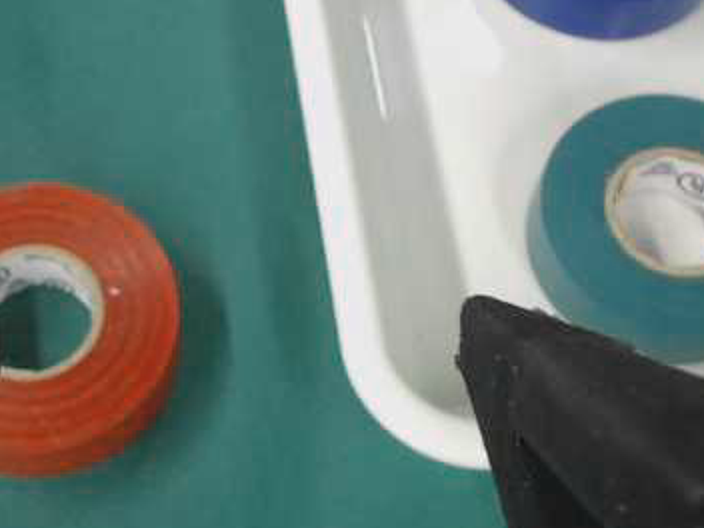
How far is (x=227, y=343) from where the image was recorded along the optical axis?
13.08 inches

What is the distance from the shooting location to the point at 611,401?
4.44 inches

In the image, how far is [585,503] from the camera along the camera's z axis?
0.12 meters

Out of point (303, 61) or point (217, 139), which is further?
point (217, 139)

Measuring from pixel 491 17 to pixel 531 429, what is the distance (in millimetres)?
271

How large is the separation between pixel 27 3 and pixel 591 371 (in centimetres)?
29.2

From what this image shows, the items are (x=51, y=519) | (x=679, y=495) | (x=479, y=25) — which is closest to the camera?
(x=679, y=495)

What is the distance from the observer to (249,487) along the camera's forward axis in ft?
1.04

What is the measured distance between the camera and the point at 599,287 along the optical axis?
32.7 cm

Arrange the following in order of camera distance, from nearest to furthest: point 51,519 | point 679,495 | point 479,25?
point 679,495 < point 51,519 < point 479,25

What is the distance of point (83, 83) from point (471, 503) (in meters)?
0.16

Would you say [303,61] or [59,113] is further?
[59,113]

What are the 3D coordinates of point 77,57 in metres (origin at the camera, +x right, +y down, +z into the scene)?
(-0.078, -0.059, 0.368)

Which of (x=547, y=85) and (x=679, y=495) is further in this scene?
(x=547, y=85)

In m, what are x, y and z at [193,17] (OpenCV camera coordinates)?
(-0.046, -0.072, 0.378)

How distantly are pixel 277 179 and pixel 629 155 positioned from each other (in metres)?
0.09

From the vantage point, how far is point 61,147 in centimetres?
35.4

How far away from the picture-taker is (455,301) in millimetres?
343

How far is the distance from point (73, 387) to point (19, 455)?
21 millimetres

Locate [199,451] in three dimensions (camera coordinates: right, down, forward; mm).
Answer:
(-38, 46, 319)

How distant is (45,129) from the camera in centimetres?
35.6

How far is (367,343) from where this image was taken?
0.964 ft

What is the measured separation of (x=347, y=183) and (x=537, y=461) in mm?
179
